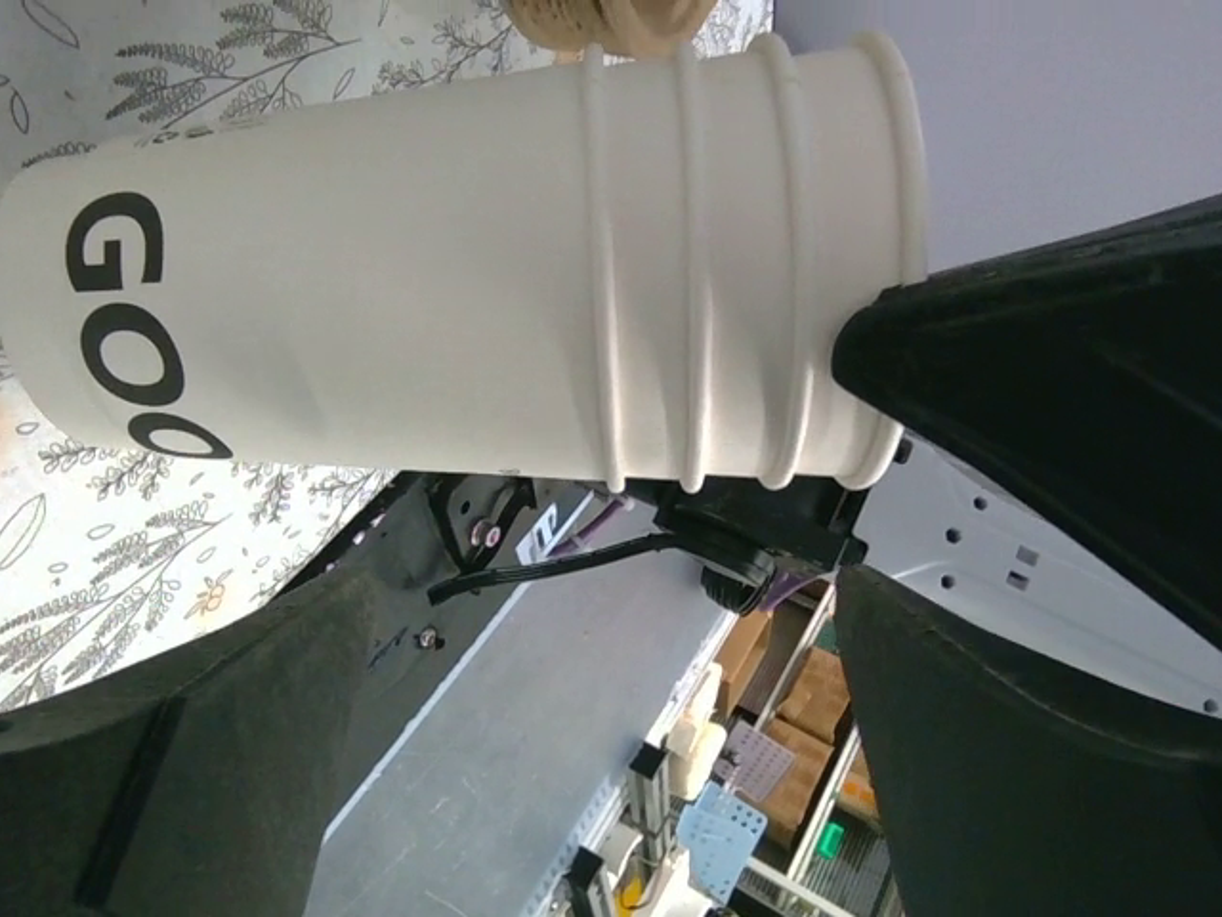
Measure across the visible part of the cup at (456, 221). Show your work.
Physical size ~ 6.9 cm
Endpoints: (455, 85), (459, 471)
Apparent size = sqrt((459 - 455)**2 + (471 - 85)**2) = 386 px
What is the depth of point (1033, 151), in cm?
52.3
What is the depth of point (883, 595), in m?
0.12
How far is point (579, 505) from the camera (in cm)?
46.2
